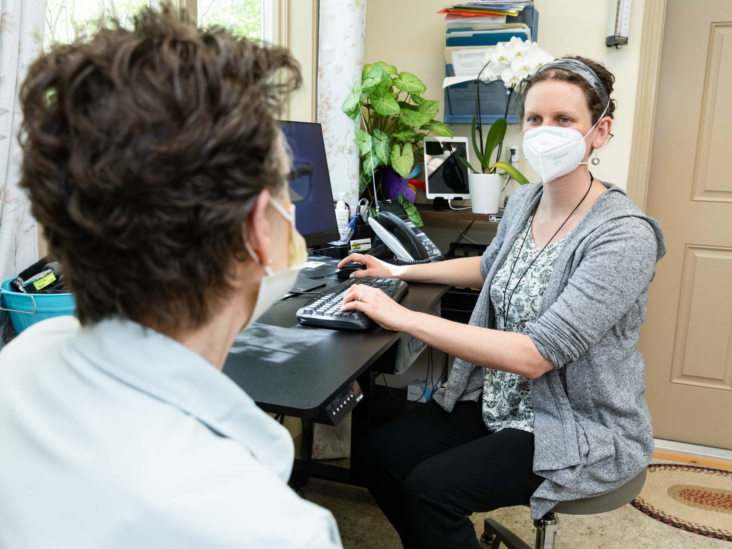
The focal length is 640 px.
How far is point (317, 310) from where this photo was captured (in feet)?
4.76

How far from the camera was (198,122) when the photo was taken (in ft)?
1.71

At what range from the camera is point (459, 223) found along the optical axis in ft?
9.55

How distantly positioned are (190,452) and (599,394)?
3.66 ft

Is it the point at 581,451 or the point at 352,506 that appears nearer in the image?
the point at 581,451

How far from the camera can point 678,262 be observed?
2753mm

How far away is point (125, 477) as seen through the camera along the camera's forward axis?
48cm

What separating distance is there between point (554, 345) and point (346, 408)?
48 cm

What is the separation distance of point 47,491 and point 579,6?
2.70 m

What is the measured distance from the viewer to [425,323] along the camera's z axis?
1375mm

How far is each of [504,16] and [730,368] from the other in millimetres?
1768

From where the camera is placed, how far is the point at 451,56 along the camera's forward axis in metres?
2.66

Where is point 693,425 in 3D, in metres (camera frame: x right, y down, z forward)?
(1.46, 0.67, 2.86)

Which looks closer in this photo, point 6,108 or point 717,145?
point 6,108

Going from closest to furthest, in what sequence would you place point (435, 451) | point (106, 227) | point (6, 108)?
point (106, 227)
point (6, 108)
point (435, 451)

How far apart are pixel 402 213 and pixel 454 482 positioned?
127cm

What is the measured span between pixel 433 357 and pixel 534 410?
1.50 meters

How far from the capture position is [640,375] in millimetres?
1480

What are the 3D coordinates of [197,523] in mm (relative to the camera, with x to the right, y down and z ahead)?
(-125, 185, 475)

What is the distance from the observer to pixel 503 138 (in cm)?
267

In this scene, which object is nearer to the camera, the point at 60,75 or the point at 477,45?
the point at 60,75

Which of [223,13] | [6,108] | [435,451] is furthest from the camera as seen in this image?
[223,13]

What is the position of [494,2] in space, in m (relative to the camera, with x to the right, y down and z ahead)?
(0.51, -1.07, 2.53)
